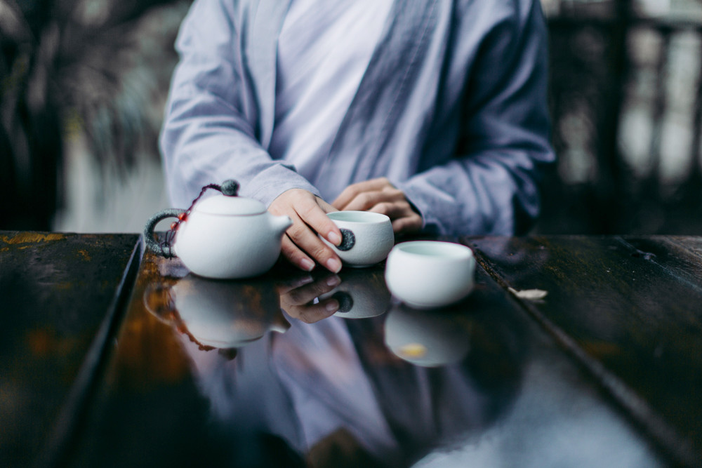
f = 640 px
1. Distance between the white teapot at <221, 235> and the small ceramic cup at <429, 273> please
20.5 centimeters.
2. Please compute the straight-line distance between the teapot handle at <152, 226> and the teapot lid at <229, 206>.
12.6 centimeters.
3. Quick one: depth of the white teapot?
61.8 centimeters.
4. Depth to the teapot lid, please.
62.5 centimeters.
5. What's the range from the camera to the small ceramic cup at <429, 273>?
56.0 centimeters.
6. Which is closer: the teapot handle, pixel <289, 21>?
The teapot handle.
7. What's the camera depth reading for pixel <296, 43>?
103.7 centimeters.
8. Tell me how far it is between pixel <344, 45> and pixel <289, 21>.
10.6 centimeters.
